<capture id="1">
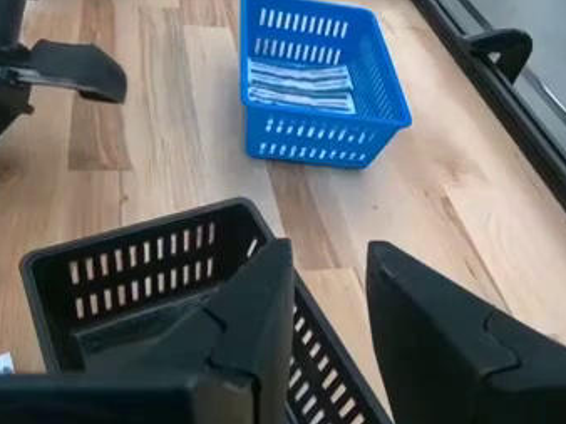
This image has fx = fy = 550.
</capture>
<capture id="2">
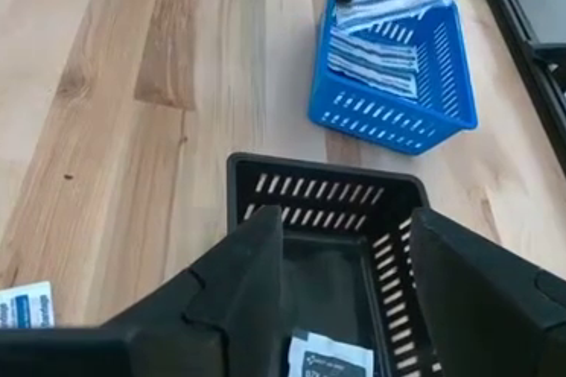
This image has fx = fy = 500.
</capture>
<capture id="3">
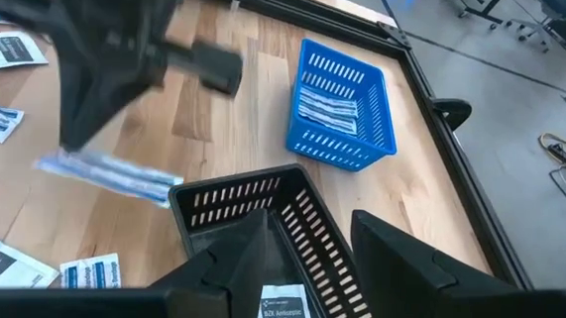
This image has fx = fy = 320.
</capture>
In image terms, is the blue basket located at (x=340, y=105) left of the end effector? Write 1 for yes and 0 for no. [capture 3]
0
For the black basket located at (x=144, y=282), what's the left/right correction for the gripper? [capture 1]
left by 7.8 cm
